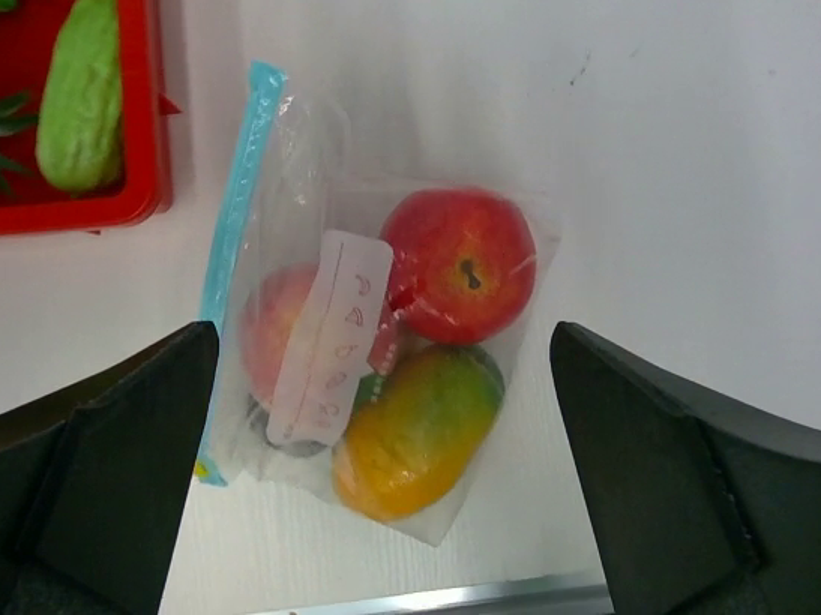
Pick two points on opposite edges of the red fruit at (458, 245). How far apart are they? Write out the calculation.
True size ≈ 7.2 cm
Opposite edges: (456, 190), (462, 344)
Size in the image = √((462 - 456)² + (344 - 190)²) = 154 px
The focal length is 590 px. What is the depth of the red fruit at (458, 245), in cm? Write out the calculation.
Distance from the camera = focal length · true size / size in the image = 590 · 7.2 / 154 = 27.6 cm
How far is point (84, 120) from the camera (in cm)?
30.9
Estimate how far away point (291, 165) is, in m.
0.359
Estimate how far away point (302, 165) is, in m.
0.359
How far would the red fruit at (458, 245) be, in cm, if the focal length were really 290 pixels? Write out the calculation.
Distance from the camera = focal length · true size / size in the image = 290 · 7.2 / 154 = 13.6 cm
